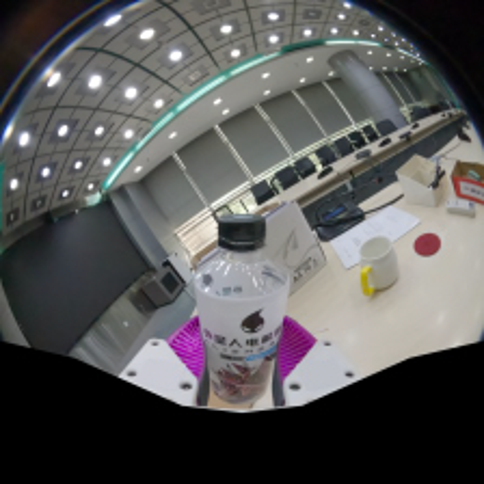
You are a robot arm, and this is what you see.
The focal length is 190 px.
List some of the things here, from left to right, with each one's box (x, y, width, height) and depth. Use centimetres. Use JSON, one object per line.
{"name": "black office chair", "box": [251, 179, 26, 26], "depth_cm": 453.2}
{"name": "black office chair", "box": [270, 166, 30, 26], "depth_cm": 449.4}
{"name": "black office chair", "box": [294, 158, 21, 21], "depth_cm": 468.7}
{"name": "black office chair", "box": [315, 145, 22, 21], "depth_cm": 448.1}
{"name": "black electronic device", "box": [315, 201, 50, 41], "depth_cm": 66.1}
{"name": "white paper sheet", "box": [331, 207, 88, 61], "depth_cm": 45.3}
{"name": "black office chair", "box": [335, 136, 19, 22], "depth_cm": 443.0}
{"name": "black office chair", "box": [348, 132, 19, 17], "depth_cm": 446.8}
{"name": "white mug", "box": [361, 236, 39, 60], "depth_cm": 28.8}
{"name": "black office chair", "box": [363, 125, 17, 18], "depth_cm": 424.8}

